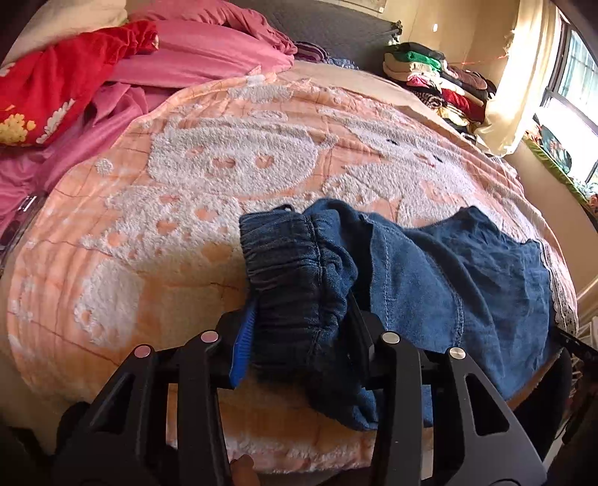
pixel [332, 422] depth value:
11.5 centimeters.
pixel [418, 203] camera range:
26.1 centimeters.
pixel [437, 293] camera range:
14.6 centimeters.
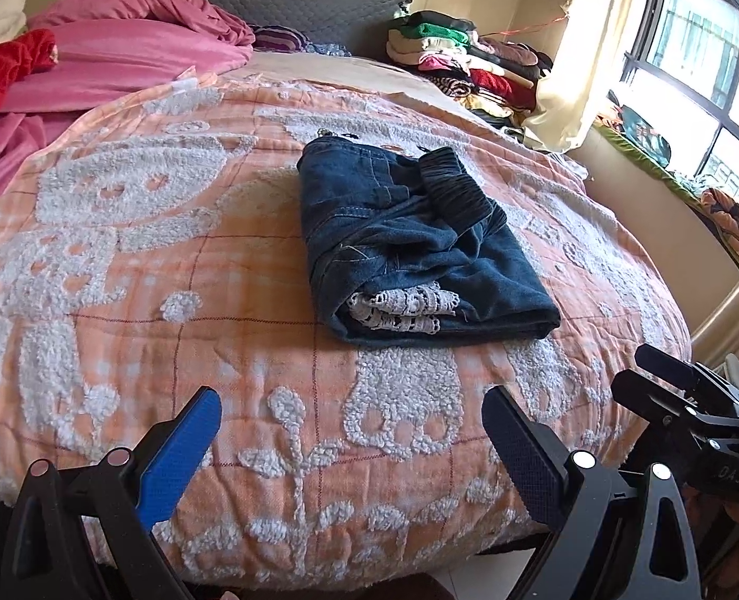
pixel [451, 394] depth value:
18.3 centimeters.
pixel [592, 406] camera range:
21.0 centimeters.
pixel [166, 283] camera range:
16.9 centimeters.
